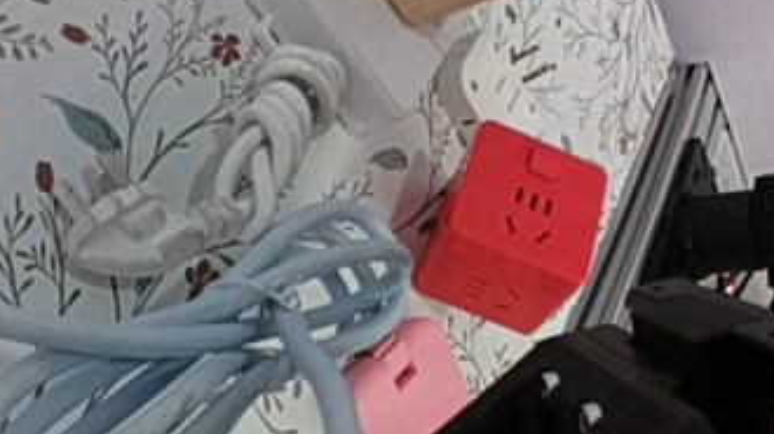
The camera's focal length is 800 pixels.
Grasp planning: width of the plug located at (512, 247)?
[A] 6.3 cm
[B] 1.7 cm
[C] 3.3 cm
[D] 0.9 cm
[A] 6.3 cm
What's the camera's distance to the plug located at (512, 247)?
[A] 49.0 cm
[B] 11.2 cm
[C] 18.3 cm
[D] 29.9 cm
[D] 29.9 cm
